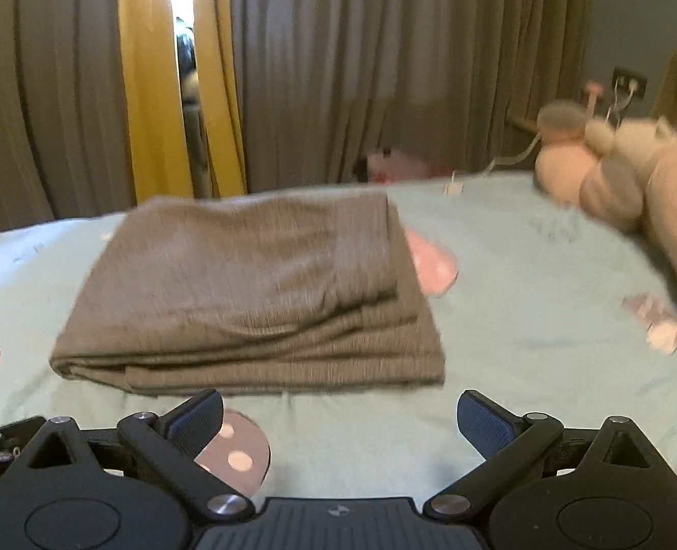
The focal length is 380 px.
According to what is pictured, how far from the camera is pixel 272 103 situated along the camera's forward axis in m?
1.157

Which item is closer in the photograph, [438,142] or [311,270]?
[311,270]

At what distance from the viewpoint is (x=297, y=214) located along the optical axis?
1.315ft

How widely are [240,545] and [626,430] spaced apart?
0.298ft

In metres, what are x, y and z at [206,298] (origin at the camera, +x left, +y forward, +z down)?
(0.117, 0.320, 0.020)

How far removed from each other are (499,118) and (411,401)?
1398 mm

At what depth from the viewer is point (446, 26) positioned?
111.4 cm

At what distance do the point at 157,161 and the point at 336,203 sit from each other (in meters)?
0.995

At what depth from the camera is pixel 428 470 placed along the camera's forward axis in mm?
238

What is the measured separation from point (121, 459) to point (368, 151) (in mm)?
1360

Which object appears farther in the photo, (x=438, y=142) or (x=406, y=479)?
(x=438, y=142)

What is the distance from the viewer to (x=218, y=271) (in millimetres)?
361

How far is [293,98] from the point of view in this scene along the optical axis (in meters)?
1.154

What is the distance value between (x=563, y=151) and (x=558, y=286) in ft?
1.166

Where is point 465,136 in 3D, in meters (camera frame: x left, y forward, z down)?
(-0.490, 1.358, -0.548)

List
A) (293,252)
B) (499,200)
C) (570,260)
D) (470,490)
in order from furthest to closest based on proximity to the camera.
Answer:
1. (499,200)
2. (570,260)
3. (293,252)
4. (470,490)

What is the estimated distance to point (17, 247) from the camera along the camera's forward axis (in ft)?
1.632

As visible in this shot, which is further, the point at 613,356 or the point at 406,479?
the point at 613,356

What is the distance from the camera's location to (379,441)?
260mm

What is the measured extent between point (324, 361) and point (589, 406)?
245 millimetres

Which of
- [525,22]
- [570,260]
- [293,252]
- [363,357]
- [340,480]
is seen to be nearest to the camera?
[340,480]

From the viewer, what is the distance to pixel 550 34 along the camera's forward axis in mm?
1140

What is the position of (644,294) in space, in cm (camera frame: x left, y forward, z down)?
(-42.9, 40.5, 1.7)
